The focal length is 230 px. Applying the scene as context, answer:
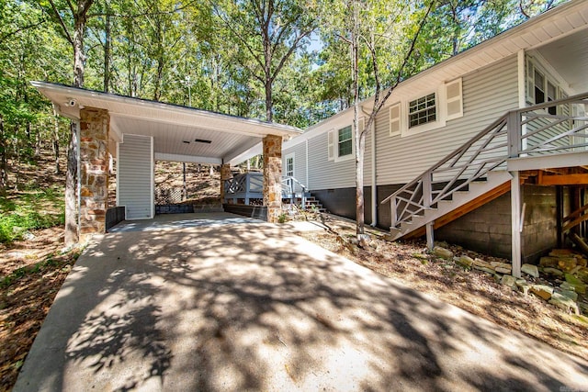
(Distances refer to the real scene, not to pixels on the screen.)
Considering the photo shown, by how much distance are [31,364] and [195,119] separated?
16.5 feet

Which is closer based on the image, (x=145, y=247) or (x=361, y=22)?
(x=145, y=247)

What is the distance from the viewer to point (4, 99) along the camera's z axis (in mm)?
7832

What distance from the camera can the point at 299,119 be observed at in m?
18.1

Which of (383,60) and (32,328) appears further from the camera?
(383,60)

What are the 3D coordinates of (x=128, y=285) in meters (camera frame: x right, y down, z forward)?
(-2.05, 1.12, 2.89)

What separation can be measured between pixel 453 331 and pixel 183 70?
17.8 m

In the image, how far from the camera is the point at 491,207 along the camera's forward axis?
479 cm

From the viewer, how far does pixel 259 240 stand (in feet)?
15.9

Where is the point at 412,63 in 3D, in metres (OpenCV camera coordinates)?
(4.13, -4.60, 8.09)

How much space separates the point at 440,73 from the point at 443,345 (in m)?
5.97

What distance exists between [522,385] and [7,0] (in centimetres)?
1506

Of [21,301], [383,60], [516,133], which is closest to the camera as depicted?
[21,301]

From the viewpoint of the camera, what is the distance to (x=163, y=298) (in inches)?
104

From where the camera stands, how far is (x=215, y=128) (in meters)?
6.23

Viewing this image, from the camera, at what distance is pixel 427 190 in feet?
16.8

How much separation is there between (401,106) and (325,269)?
18.6 feet

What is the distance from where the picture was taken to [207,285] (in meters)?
3.00

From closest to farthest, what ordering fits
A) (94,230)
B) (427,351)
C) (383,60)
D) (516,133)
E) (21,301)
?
(427,351), (21,301), (516,133), (94,230), (383,60)

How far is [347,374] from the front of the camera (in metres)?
1.80

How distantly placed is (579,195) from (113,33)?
1899 cm

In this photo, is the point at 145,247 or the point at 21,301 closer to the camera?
the point at 21,301

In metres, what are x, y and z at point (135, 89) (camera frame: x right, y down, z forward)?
(-9.42, -6.34, 13.85)
